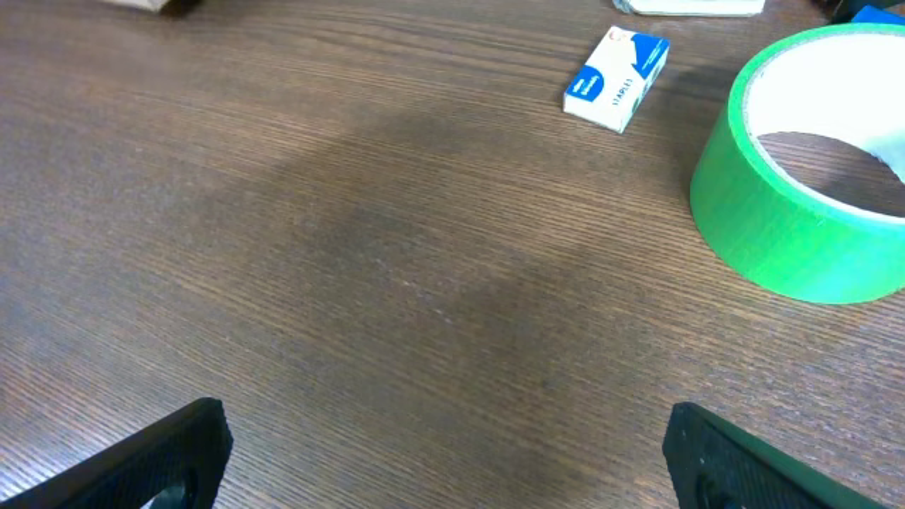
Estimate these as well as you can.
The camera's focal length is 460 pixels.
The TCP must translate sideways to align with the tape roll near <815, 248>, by 0.120 metres to the right.
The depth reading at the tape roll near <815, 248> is 0.149 metres.
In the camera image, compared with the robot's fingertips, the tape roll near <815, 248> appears higher.
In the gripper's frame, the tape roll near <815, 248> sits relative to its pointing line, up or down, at 0.011 metres up.
